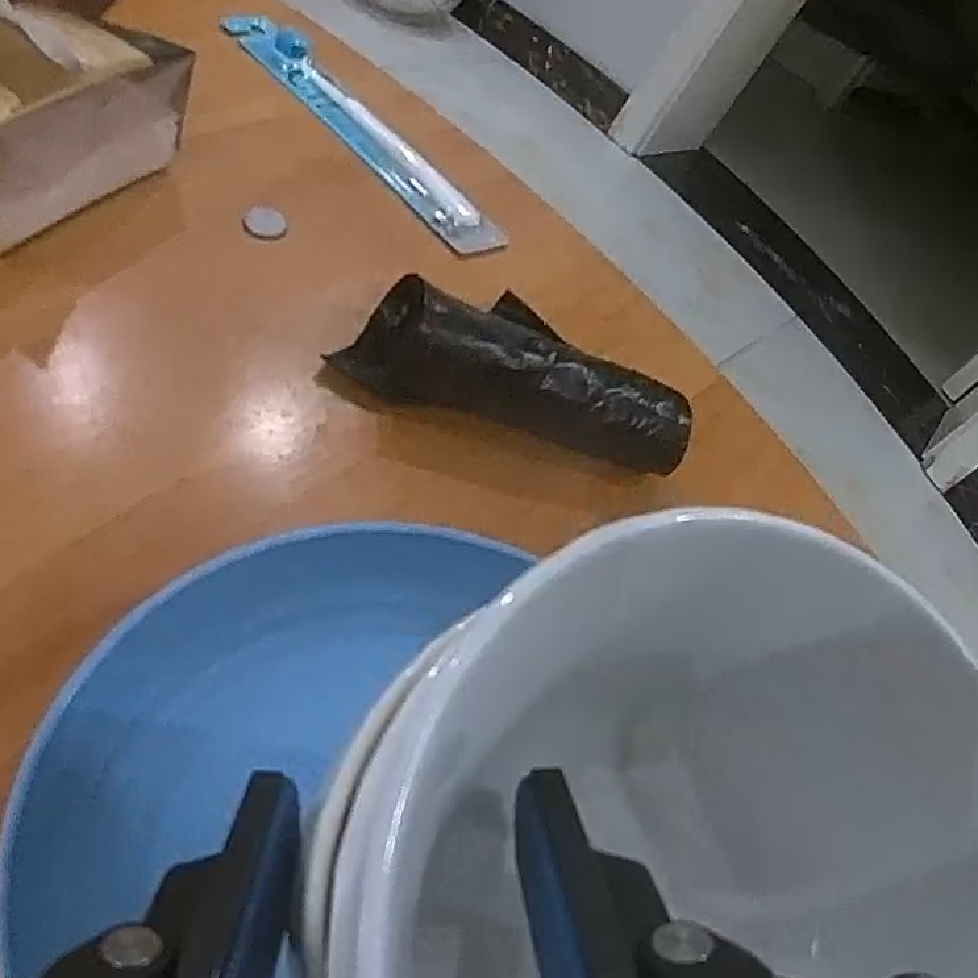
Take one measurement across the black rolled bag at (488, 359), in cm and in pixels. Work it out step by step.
Actual size ≈ 13.2 cm
Edge pixels: (363, 325), (693, 416)
Size in pixels = √((693 - 363)² + (416 - 325)²) = 342 px
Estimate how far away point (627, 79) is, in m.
1.365
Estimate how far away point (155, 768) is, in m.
0.190
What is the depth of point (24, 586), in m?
0.219
